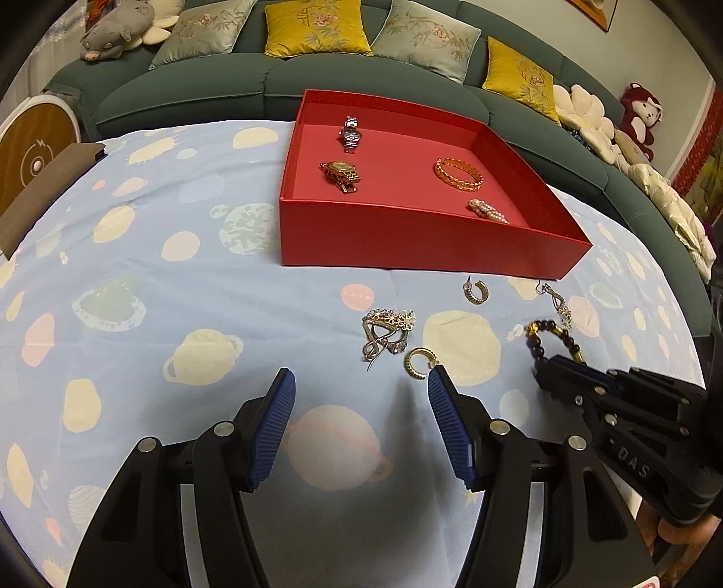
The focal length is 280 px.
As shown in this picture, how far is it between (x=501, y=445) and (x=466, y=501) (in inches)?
2.76

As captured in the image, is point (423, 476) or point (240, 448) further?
point (423, 476)

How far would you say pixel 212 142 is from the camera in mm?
239

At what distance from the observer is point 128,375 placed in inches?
4.19

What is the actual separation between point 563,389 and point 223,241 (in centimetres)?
23.3

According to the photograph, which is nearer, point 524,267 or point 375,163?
point 524,267

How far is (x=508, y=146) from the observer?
0.261 m

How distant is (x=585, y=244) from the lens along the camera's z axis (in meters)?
0.170

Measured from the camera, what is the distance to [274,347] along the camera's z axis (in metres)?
0.136

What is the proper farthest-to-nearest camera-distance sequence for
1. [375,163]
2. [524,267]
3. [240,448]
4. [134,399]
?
[375,163], [524,267], [134,399], [240,448]

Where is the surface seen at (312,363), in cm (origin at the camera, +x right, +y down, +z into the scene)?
(-2.5, 2.9, 13.5)

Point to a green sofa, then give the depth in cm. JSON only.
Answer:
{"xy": [361, 81], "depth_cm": 61.7}

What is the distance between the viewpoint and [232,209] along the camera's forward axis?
0.606 ft

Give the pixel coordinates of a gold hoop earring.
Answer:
(420, 361)

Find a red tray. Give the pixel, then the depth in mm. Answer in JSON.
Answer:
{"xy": [407, 245], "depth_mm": 159}

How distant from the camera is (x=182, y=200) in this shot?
7.19 inches

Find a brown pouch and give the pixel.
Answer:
(40, 195)

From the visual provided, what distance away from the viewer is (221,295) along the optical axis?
5.74 inches

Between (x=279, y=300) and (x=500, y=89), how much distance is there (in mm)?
1315

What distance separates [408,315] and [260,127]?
0.281 meters

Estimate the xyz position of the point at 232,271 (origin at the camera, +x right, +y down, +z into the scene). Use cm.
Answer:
(-7.8, -2.0, 15.6)
